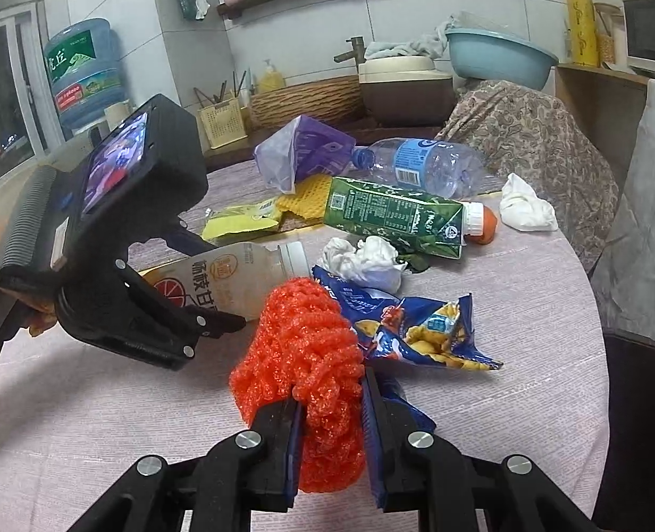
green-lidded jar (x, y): not in view
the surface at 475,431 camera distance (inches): 5.8
